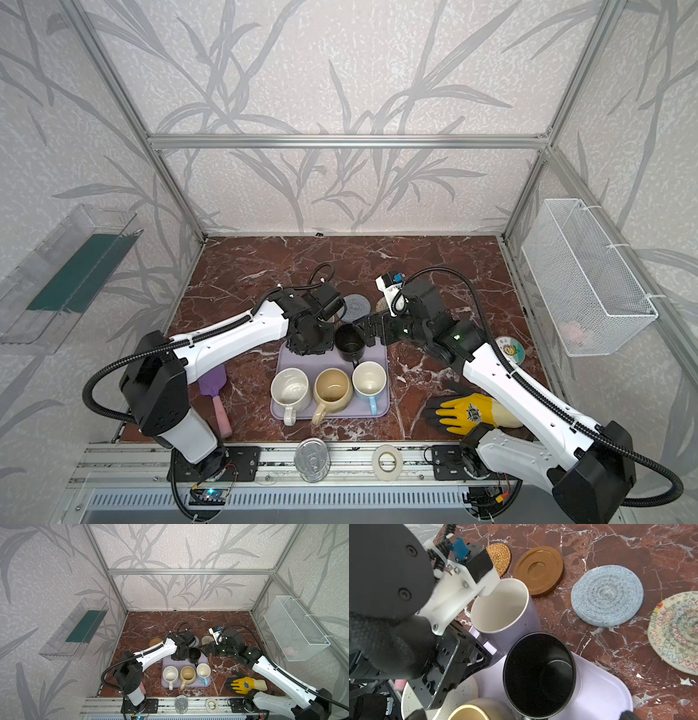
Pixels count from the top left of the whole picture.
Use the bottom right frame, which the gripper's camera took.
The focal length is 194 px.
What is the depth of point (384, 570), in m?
0.089
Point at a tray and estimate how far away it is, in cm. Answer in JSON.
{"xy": [594, 703], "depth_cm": 27.2}
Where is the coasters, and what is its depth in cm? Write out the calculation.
Pixel: (607, 595)
Endpoints: (583, 620), (632, 571)
Size in the image = sqrt((632 - 583)^2 + (620 - 571)^2) = 69 px
Real size ≈ 10.9 cm
Depth = focal length * real size / size in the image = 194 * 10.9 / 69 = 30.6 cm
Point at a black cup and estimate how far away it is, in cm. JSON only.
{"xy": [538, 673], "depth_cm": 30.9}
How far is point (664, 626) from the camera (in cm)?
26.7
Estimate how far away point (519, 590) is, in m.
0.275
